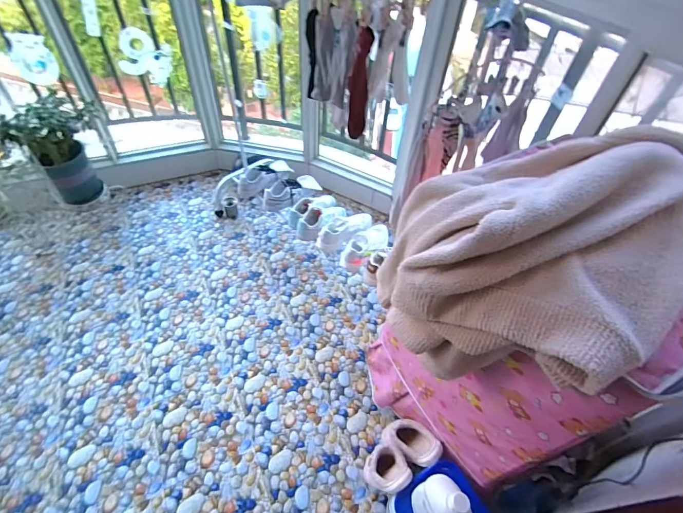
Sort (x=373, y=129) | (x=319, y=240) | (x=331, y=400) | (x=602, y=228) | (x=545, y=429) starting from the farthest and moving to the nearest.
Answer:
(x=373, y=129)
(x=319, y=240)
(x=331, y=400)
(x=545, y=429)
(x=602, y=228)

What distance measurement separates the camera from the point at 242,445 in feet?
4.02

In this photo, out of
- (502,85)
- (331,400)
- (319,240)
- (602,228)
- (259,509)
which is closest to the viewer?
(602,228)

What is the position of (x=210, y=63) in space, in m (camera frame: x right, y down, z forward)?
(-0.675, -0.993, 1.831)

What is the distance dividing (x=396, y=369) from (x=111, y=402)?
1.03 meters

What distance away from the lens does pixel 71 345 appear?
1.42 m

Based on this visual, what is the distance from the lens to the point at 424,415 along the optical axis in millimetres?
1133

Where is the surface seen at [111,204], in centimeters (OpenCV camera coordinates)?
(-123.6, -28.0, 190.6)

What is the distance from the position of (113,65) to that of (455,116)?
5.662 feet

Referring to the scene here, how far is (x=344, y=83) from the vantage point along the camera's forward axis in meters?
1.09

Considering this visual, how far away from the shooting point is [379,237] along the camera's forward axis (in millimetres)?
1501

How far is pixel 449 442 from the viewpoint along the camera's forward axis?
1.05 m

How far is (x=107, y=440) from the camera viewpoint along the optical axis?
3.976 feet

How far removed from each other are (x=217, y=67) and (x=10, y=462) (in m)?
1.85

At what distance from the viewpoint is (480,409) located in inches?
33.07

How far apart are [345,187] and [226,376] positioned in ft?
3.95

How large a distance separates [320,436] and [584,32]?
59.44 inches

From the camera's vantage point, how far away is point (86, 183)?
1714mm

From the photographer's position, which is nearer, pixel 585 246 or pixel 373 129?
pixel 585 246

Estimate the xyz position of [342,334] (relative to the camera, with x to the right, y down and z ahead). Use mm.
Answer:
(6, 335, 1528)

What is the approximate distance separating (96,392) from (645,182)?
1.70m

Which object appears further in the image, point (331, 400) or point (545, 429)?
point (331, 400)

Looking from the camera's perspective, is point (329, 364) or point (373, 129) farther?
point (373, 129)
